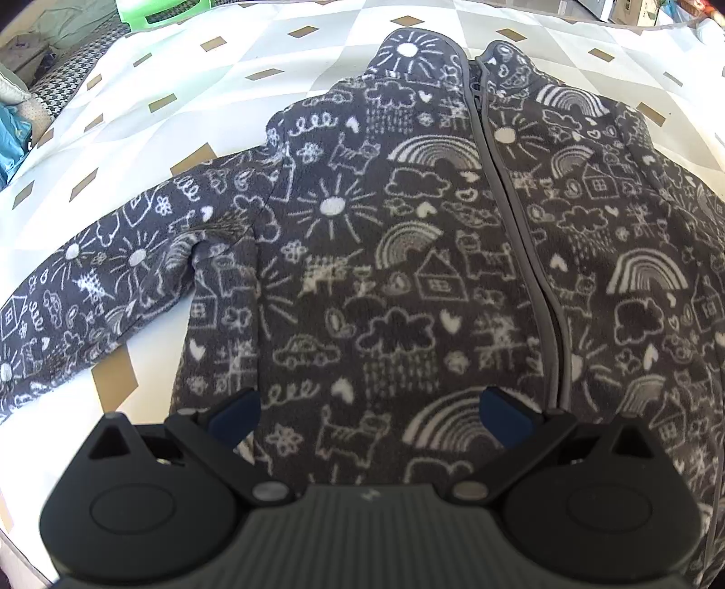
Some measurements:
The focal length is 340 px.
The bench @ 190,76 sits 378 millimeters from the camera.
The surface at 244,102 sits 274 millimeters from the camera.
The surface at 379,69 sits 217 millimeters from the camera.
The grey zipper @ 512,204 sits 190 millimeters from the camera.
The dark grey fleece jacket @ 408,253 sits 186 millimeters from the camera.
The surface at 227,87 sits 312 millimeters from the camera.
